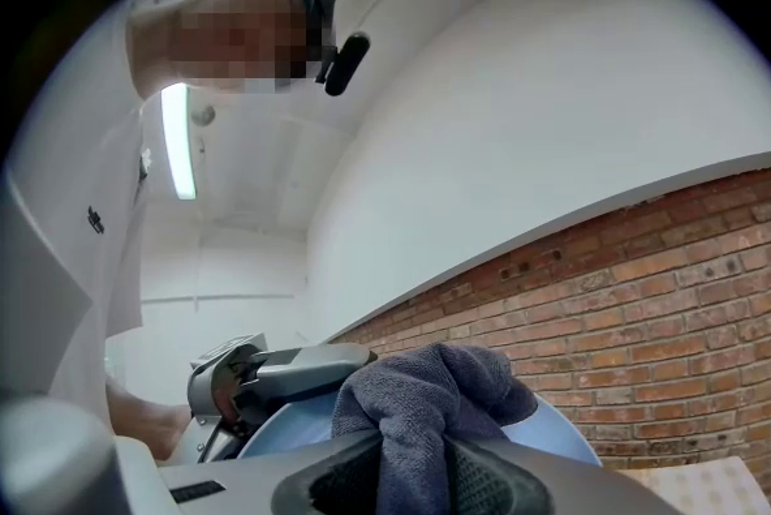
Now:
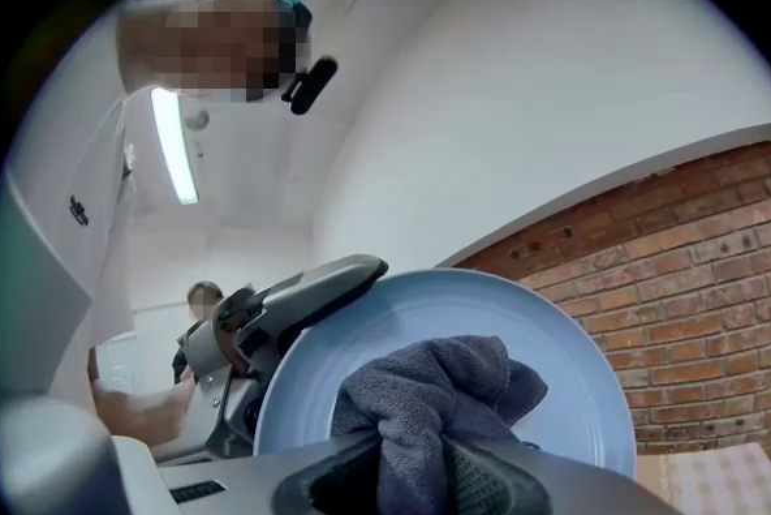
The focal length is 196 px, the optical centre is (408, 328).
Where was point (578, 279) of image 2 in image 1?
[565, 300]
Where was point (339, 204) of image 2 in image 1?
[336, 212]
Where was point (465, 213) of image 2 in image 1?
[459, 231]
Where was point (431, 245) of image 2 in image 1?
[424, 260]
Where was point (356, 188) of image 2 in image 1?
[354, 198]
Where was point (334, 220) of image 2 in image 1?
[329, 228]
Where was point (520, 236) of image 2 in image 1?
[510, 256]
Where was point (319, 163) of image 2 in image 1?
[319, 170]
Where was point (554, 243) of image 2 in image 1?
[543, 264]
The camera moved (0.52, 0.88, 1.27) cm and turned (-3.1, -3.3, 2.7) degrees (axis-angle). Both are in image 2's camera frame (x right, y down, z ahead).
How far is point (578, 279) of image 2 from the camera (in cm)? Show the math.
Match in image 1: (565, 300)
Lens distortion: too large to triangulate
Depth ≈ 52.4 cm
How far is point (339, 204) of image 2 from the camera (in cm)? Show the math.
Match in image 1: (336, 212)
Lens distortion: too large to triangulate
Depth ≈ 180.9 cm
